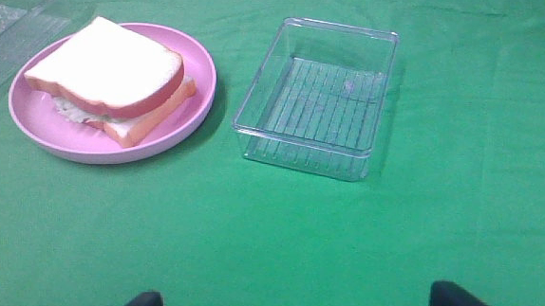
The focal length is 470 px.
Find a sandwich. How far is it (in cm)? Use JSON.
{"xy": [113, 81], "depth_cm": 46.3}
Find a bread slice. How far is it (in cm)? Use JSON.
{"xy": [130, 131], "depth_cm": 46.6}
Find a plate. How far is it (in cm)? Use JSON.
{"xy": [75, 142], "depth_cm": 47.1}
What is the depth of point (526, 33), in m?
0.61
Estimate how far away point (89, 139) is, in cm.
47.6
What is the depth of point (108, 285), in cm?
38.7
